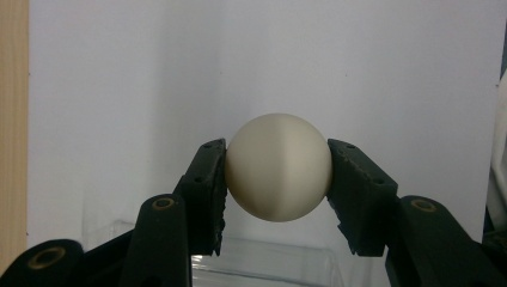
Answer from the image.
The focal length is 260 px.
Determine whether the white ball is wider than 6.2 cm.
No.
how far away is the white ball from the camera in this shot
7.5 cm.
